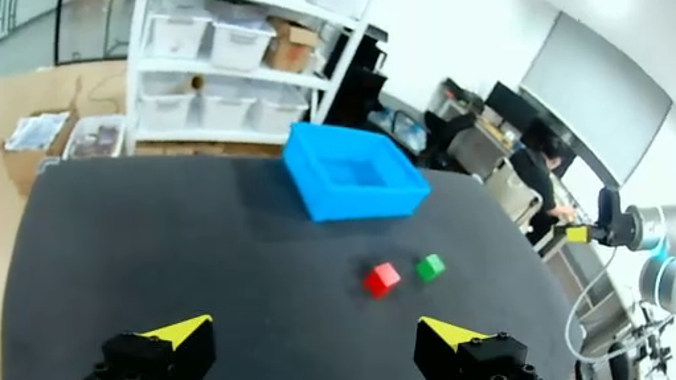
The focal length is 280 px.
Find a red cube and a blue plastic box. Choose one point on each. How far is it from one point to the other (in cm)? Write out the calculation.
Red cube: at (381, 278), depth ~ 34.4 cm
Blue plastic box: at (369, 203), depth ~ 43.2 cm
Offset across the image ~ 10.1 cm
Depth offset = 43.2 - 34.4 = 8.8 cm
Total distance = sqrt(offset across the image**2 + depth offset**2) = sqrt(10.1**2 + 8.8**2) = 13.4 cm
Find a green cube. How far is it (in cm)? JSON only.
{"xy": [431, 269], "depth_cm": 39.9}
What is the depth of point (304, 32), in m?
1.175
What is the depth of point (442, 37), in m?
1.947
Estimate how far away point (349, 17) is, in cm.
123.6
